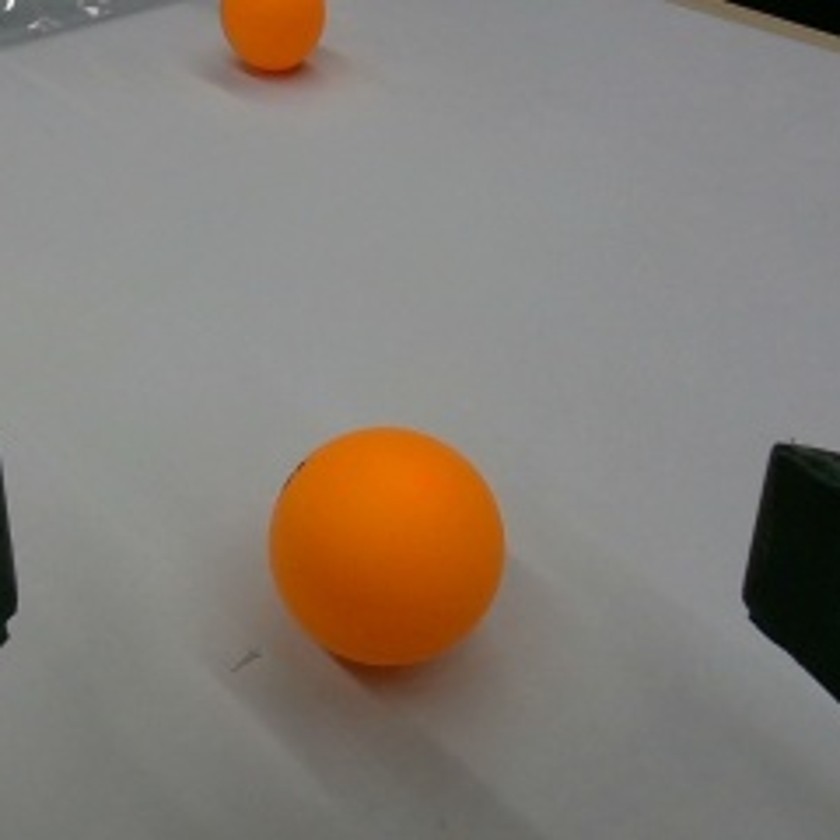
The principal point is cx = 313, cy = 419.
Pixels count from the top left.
With the camera at the origin and axes x right, y down, z forward, what are the coordinates of the ball in centimeters?
=> [1.1, 1.9, 11.4]
